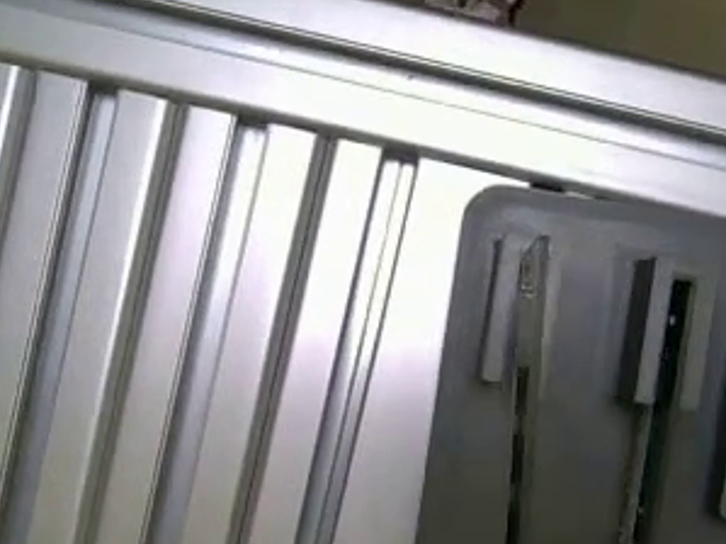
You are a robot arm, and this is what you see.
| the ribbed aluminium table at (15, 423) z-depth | 25cm |
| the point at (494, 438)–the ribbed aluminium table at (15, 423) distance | 13cm |
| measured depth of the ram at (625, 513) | 23cm |
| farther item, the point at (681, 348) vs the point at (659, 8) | the point at (659, 8) |
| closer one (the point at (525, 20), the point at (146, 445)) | the point at (146, 445) |
